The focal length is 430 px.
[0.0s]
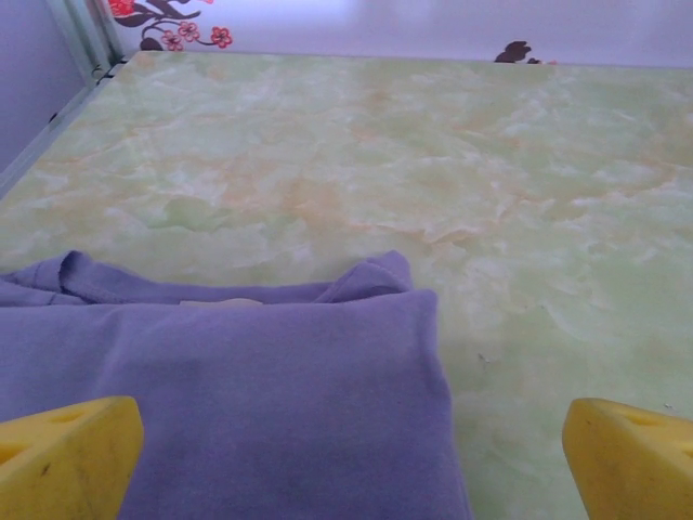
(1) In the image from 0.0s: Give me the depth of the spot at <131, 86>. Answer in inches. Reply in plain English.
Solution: The spot at <131, 86> has a depth from the camera of 13.5 in.
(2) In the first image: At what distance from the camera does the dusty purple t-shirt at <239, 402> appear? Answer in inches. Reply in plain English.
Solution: The dusty purple t-shirt at <239, 402> is at a depth of 5.2 in.
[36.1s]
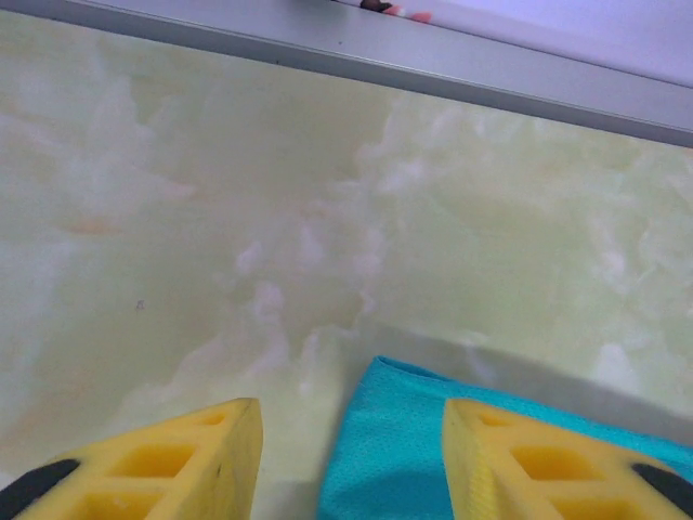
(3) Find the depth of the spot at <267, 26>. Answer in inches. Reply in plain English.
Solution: Along the camera's viewing axis, the spot at <267, 26> is 5.2 in out.
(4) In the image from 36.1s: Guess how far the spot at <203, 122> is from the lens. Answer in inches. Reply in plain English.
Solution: The spot at <203, 122> is at a depth of 4.7 in.
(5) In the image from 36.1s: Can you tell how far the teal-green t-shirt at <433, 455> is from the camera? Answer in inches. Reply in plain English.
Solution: The distance from the camera to the teal-green t-shirt at <433, 455> is 4.7 in.
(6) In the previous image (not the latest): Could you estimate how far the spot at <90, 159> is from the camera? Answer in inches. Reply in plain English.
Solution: The camera is separated from the spot at <90, 159> by 10.8 in.
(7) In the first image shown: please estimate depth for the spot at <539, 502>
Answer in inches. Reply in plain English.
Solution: The distance between the lens and the spot at <539, 502> is 5.7 in.
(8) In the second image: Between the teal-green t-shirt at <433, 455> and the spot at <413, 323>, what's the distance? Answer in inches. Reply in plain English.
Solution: Going straight from the teal-green t-shirt at <433, 455> to the spot at <413, 323> covers 1.5 in.
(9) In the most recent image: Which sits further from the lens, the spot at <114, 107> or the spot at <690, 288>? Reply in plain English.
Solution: Ranking the spot at <690, 288> and the spot at <114, 107> by depth, the farther comes out as the spot at <690, 288>.
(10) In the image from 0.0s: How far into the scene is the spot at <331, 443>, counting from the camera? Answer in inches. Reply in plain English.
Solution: The spot at <331, 443> has a depth from the camera of 4.9 in.
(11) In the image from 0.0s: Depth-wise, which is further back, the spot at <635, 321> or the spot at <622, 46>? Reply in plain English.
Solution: Depth comparison of the spot at <635, 321> and the spot at <622, 46>: the farther is the spot at <622, 46>.
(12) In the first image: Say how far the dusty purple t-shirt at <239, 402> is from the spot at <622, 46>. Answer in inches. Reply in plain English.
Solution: Measured point to point, the dusty purple t-shirt at <239, 402> and the spot at <622, 46> are 18.1 in apart.
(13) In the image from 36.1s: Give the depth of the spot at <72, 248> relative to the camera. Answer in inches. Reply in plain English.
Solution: The camera depth at the spot at <72, 248> is 4.2 in.
